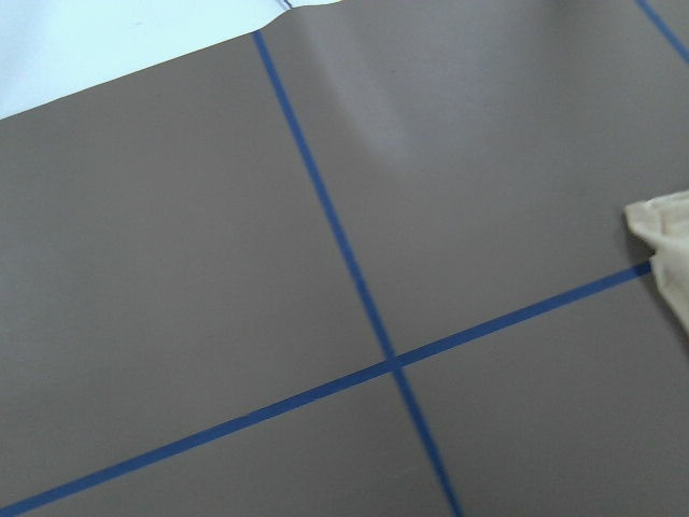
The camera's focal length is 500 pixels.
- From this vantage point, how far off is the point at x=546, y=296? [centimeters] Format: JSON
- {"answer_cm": 42.8}
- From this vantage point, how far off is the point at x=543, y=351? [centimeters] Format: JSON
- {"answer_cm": 41.2}
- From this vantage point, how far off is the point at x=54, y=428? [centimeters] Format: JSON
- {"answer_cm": 42.9}
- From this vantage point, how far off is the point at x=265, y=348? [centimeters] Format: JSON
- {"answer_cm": 43.5}
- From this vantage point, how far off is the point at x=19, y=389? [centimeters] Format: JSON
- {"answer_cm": 44.4}
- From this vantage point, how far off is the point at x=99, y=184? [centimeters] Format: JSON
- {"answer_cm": 51.1}
